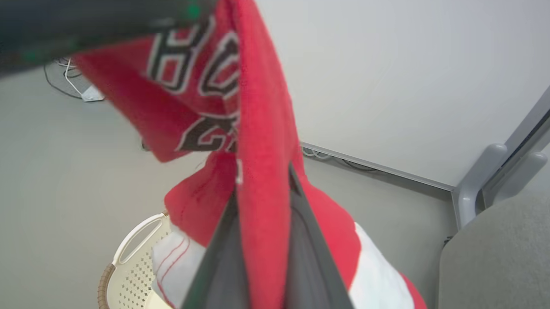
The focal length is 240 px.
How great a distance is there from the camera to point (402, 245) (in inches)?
23.91

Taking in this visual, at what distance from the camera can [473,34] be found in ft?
1.392

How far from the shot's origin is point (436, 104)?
530 mm

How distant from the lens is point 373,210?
68.0 centimetres

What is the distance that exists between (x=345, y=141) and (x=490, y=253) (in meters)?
0.415

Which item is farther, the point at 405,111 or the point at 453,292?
the point at 405,111

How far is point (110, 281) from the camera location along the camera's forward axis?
37.9cm

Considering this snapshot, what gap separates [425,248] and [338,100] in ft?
1.409

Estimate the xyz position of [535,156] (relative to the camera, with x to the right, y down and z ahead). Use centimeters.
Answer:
(57.1, 0.5, 51.1)

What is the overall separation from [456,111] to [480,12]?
0.201 metres

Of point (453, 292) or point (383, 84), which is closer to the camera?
point (453, 292)

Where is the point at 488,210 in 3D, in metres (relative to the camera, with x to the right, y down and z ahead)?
(0.355, 0.093, 0.397)

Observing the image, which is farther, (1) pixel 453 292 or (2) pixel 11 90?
(2) pixel 11 90

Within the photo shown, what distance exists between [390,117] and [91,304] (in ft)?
2.561

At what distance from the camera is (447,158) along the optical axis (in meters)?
0.603

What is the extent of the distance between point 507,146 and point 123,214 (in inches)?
37.29

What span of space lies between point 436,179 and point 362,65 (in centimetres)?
38.0

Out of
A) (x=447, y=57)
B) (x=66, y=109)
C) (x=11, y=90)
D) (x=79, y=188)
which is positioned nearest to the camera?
(x=447, y=57)

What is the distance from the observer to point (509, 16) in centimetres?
38.7

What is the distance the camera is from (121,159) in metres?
0.782

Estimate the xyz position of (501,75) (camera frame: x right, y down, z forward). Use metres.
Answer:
(0.434, -0.152, 0.446)

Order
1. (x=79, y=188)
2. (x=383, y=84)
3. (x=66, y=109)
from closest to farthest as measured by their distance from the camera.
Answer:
(x=383, y=84) < (x=79, y=188) < (x=66, y=109)

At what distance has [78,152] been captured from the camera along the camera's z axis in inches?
31.24
